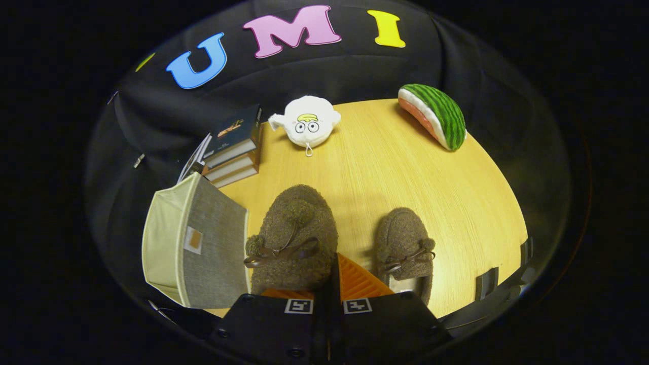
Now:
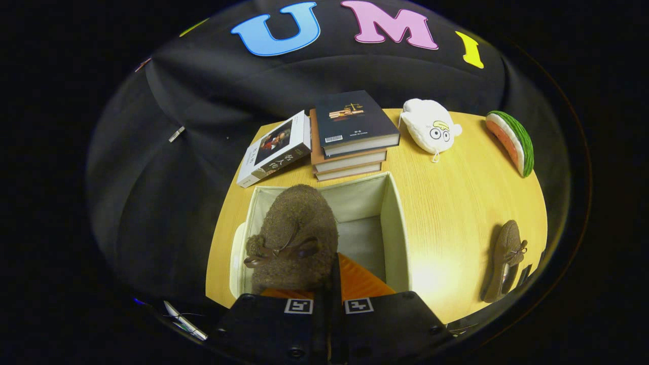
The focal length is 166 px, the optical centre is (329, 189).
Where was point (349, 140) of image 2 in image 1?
[217, 153]
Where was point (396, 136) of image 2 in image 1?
[250, 141]
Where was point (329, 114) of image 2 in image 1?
[218, 134]
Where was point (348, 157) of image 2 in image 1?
[222, 166]
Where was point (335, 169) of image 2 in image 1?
[221, 177]
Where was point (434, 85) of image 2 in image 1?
[344, 80]
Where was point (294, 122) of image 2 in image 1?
[202, 144]
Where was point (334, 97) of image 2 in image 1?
[233, 115]
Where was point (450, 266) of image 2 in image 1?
hidden
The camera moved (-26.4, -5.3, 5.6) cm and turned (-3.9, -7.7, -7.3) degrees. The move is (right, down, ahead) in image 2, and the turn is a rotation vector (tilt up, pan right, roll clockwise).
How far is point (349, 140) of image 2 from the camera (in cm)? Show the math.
Match in image 1: (217, 153)
Lens distortion: too large to triangulate
Depth by eye ≈ 31.7 cm
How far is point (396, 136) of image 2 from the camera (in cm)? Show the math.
Match in image 1: (250, 141)
Lens distortion: too large to triangulate
Depth by eye ≈ 31.4 cm
